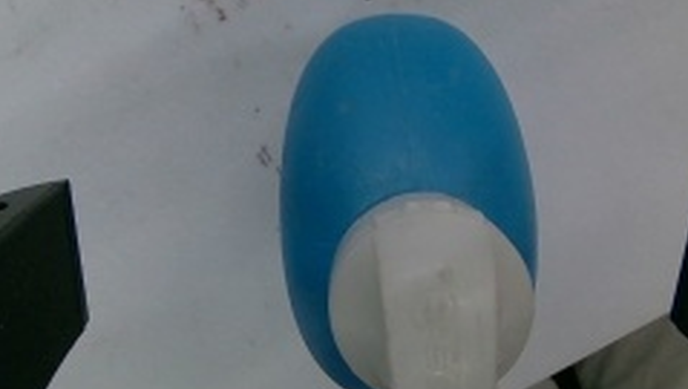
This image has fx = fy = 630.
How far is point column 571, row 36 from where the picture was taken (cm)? 27.8 centimeters
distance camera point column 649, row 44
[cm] 27.9 centimeters
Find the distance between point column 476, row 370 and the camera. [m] 0.093 meters
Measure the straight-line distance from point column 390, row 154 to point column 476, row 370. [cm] 4.1 centimeters
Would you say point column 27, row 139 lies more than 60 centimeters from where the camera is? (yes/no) no
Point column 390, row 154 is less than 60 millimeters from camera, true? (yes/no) no
